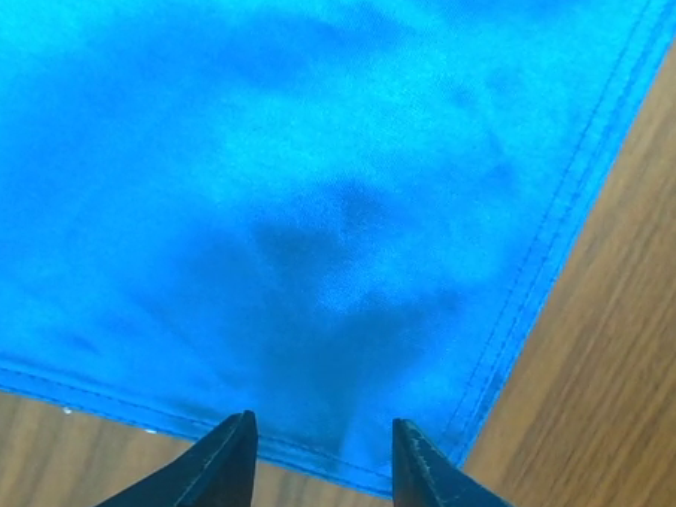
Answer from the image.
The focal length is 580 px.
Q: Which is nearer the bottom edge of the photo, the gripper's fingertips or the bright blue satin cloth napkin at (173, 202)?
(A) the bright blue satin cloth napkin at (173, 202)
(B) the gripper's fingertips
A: B
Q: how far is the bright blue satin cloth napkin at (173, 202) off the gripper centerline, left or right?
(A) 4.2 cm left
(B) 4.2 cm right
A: A
